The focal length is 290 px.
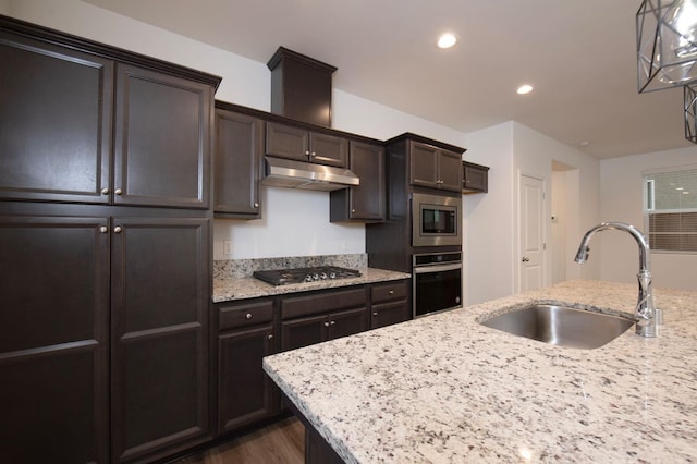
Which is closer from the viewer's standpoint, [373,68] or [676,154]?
[373,68]

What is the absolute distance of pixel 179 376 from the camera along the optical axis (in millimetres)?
1591

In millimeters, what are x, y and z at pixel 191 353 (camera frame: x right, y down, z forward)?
(-888, 685, 1621)

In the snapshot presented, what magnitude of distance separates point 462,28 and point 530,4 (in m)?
0.41

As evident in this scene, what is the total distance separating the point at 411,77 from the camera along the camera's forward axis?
2684mm

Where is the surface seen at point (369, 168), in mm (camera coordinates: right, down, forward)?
(203, -610, 2752)

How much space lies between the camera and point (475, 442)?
470 mm

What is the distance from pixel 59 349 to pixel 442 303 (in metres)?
2.81

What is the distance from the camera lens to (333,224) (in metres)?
2.91

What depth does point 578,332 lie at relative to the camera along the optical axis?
132 cm

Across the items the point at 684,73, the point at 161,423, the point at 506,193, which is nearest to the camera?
the point at 684,73

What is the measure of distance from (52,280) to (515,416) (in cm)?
184

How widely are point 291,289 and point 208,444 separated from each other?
102 cm

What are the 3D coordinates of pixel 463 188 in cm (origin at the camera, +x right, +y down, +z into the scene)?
(139, -52, 348)

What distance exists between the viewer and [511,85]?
280cm

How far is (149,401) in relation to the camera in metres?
1.51

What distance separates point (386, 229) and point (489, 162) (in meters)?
1.97

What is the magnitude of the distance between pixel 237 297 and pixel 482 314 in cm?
135

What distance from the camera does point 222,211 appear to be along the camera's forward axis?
6.46ft

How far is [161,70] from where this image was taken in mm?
1576

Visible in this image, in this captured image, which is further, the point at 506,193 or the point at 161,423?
the point at 506,193

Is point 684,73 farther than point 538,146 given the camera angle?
No

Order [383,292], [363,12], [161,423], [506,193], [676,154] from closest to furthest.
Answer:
[161,423] < [363,12] < [383,292] < [506,193] < [676,154]
